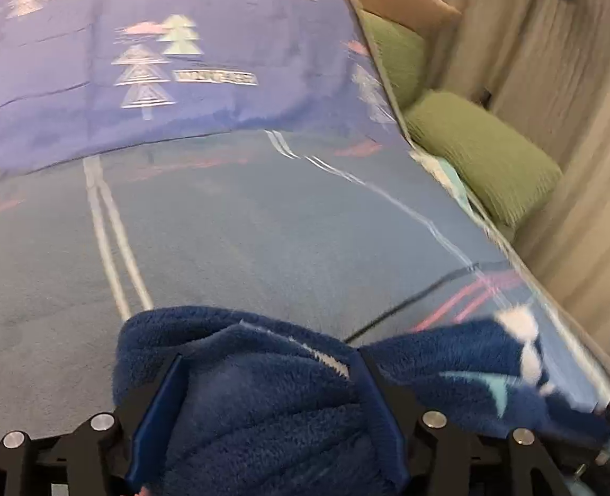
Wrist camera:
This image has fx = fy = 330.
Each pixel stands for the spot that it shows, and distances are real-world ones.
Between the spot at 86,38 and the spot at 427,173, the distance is 0.74 m.
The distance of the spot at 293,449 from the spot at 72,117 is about 0.55 m.
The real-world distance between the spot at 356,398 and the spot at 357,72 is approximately 0.92 m.
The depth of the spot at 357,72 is 0.83 m.
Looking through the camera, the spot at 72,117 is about 0.39 m away.
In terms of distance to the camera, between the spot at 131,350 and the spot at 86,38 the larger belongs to the spot at 86,38.
